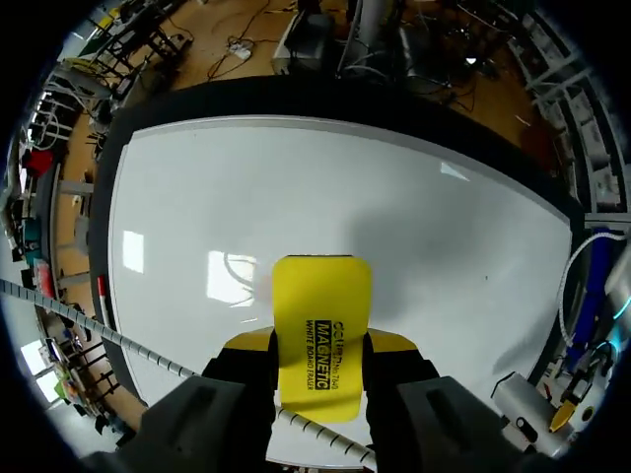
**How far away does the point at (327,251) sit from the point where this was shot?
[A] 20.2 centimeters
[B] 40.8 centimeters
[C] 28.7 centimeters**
A

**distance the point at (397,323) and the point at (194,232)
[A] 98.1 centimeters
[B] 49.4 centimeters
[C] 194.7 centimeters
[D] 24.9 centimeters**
D

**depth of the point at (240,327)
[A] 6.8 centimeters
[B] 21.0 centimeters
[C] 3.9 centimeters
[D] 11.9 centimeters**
B

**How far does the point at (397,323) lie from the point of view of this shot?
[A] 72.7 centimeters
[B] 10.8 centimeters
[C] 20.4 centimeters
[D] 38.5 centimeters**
C

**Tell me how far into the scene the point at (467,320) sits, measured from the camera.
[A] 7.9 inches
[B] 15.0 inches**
A

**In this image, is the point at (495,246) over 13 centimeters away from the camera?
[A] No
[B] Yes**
B

